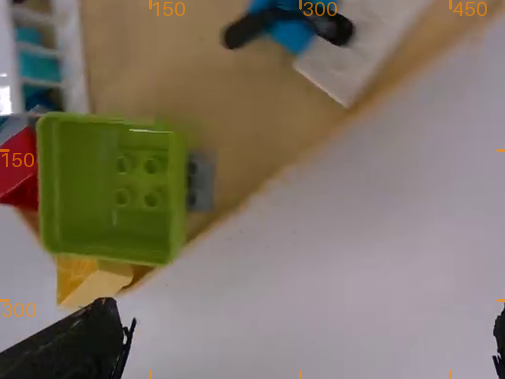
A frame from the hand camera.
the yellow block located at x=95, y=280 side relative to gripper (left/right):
left
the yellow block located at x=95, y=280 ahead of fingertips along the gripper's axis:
77 millimeters
